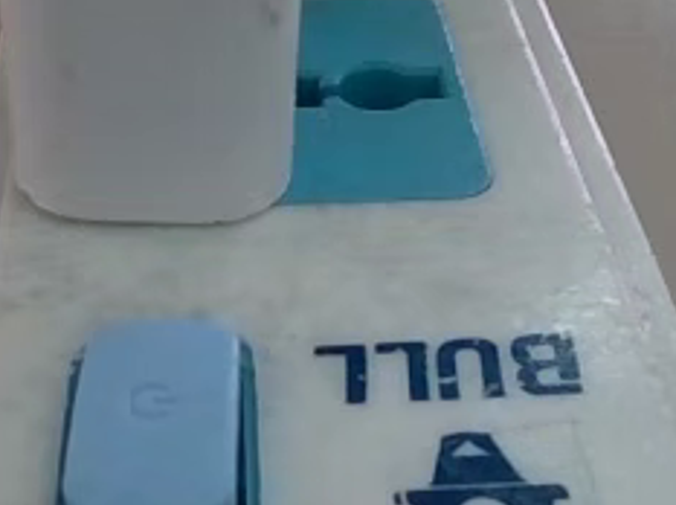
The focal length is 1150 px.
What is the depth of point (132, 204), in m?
0.089
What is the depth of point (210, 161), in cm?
8.7
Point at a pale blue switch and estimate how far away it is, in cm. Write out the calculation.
Location: (155, 422)
Opposite edges: (68, 442), (239, 442)
Apparent size = 239 - 68 = 171 px
Actual size: about 1.1 cm
Distance = focal length * actual size / apparent size = 1150 * 1.1 / 171 = 7.4 cm
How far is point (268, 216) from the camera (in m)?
0.090
